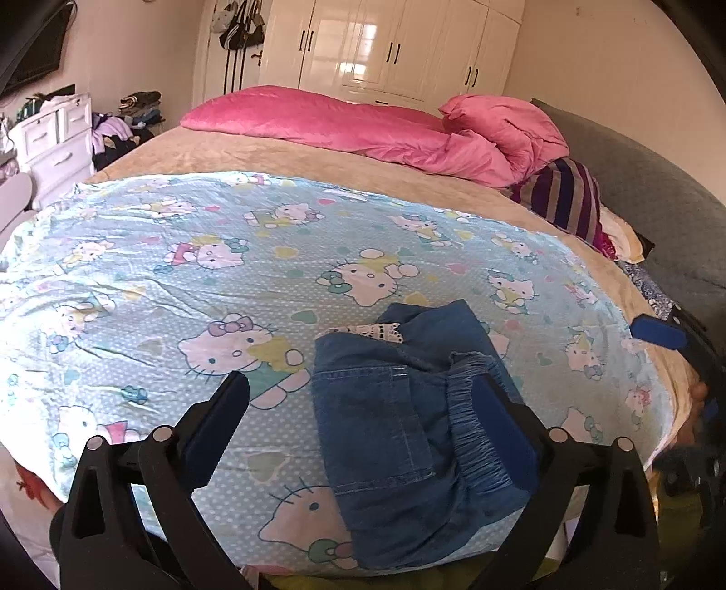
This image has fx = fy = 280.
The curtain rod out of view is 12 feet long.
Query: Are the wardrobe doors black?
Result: No, they're white.
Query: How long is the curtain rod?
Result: The curtain rod is 12 feet long.
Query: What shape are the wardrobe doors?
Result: The wardrobe doors are tall rectangles.
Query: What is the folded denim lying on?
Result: The folded denim is lying on a light blue sheet printed with cartoon cats.
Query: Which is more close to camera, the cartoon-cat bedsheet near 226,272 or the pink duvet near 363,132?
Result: The cartoon-cat bedsheet
